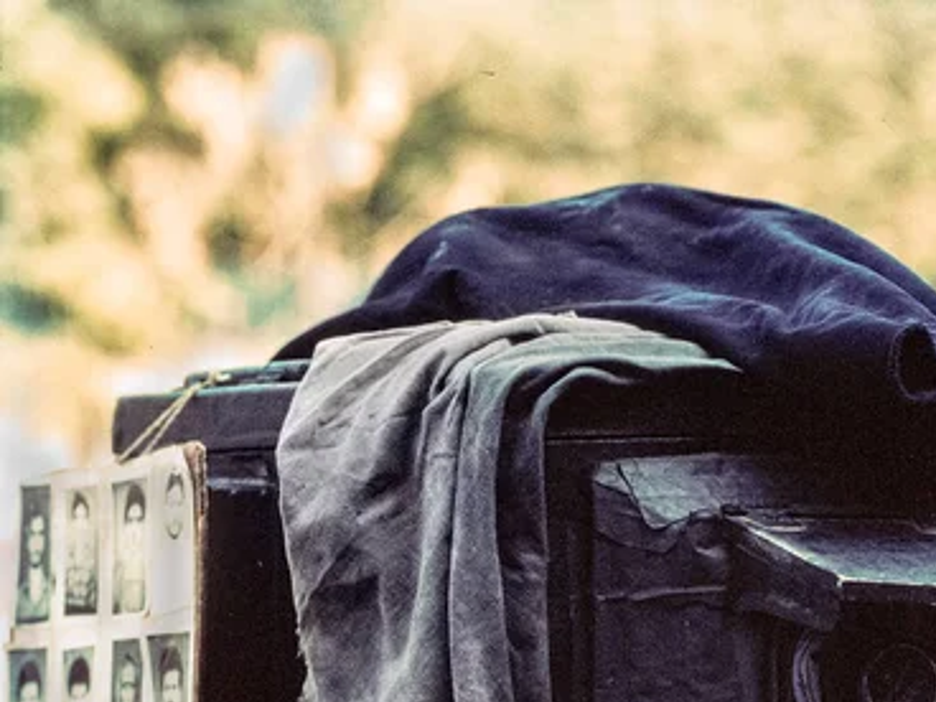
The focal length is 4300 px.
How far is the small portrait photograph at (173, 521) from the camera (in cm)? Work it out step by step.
Edges: (178, 448), (170, 613)
Real span ≈ 6.2 cm
Span in the image = √((178 − 170)² + (613 − 448)²) = 165 px
Distance = focal length × real span / span in the image = 4300 × 6.2 / 165 = 161.6 cm
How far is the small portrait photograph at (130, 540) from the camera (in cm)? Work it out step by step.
Edges: (130, 482), (130, 613)
Real span ≈ 5.1 cm
Span in the image = 613 − 482 = 131 px
Distance = focal length × real span / span in the image = 4300 × 5.1 / 131 = 167.4 cm
